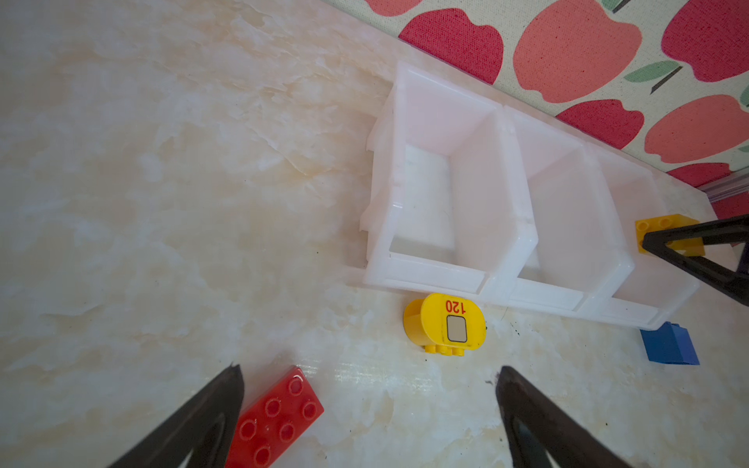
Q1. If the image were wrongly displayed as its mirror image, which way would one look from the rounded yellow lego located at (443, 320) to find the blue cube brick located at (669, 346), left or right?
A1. Left

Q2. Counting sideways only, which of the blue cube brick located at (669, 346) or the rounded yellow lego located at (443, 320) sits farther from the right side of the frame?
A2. The rounded yellow lego

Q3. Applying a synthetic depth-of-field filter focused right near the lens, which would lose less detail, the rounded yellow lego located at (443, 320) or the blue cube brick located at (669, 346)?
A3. The rounded yellow lego

